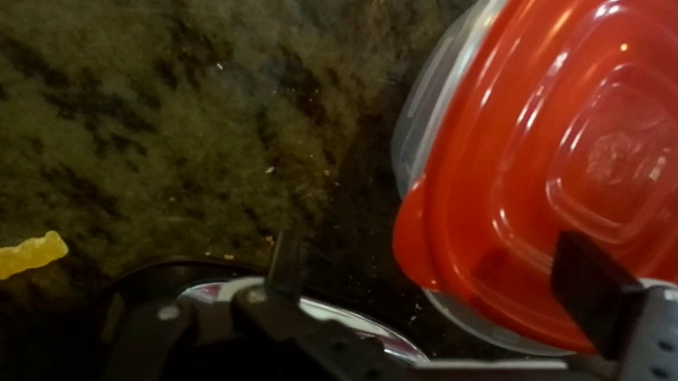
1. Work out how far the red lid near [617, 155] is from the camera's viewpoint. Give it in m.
It's about 0.189 meters away.
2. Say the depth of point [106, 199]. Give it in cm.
Maybe 21.4 centimeters.
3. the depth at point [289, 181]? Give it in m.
About 0.241 meters.
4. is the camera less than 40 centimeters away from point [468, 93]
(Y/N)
Y
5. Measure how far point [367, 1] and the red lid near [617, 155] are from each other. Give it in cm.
That's roughly 12.4 centimeters.
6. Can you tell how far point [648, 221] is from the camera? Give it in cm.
About 19.6 centimeters from the camera.
